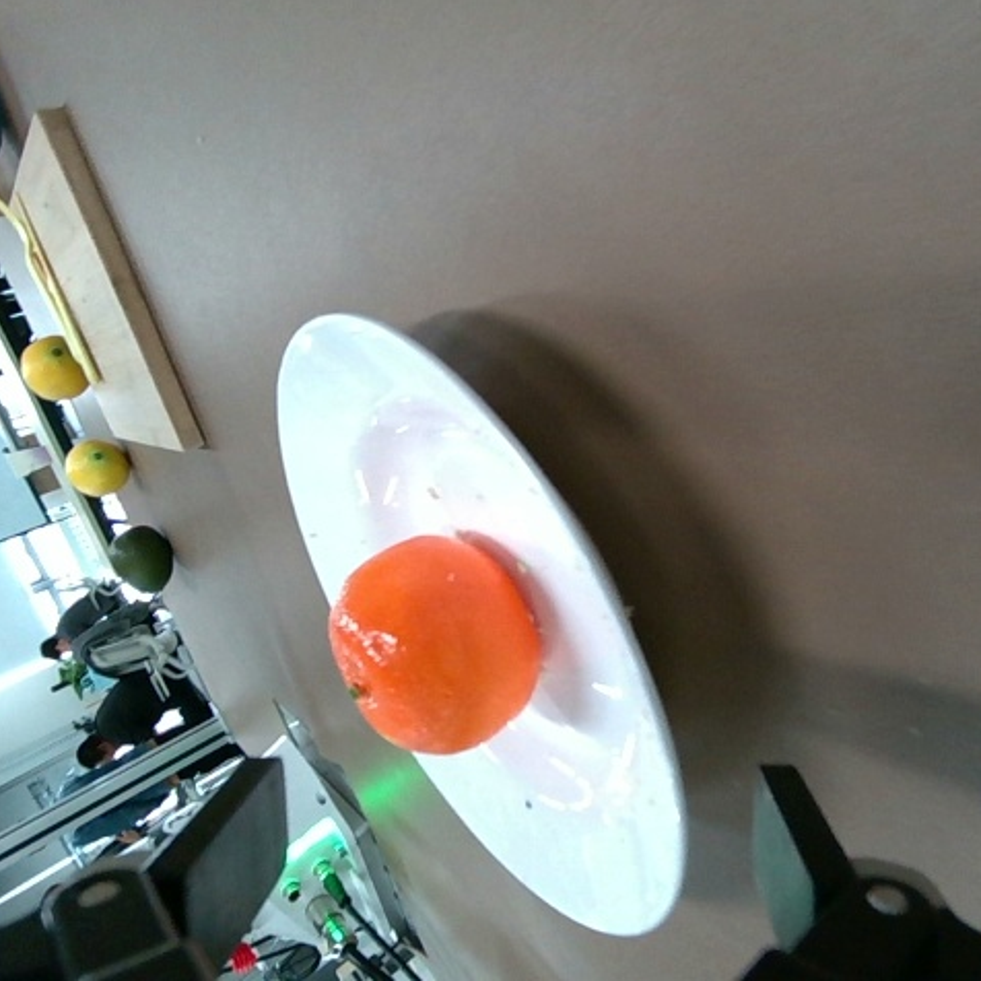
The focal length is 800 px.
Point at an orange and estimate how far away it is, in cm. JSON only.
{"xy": [431, 625], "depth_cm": 24.1}
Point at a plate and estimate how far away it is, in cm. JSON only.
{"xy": [394, 454], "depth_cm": 29.0}
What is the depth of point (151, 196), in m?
0.43
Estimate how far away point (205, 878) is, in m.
0.12
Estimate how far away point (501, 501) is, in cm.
25.1
